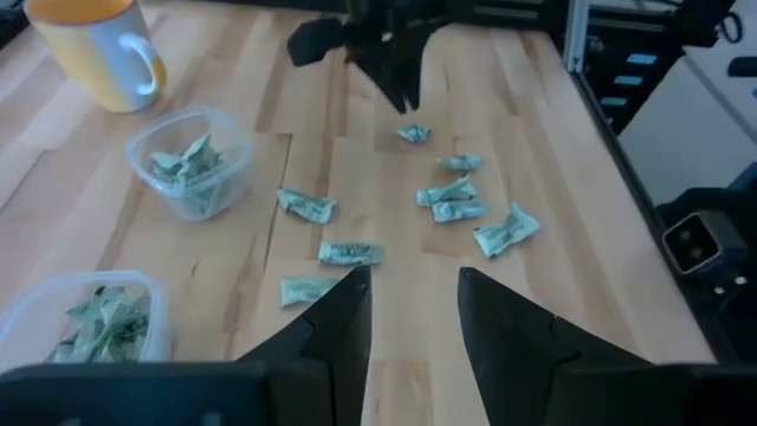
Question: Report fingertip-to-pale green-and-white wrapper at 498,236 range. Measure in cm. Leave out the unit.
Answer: 25.2

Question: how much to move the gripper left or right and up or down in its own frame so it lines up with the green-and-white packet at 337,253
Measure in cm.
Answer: left by 4.7, down by 8.0

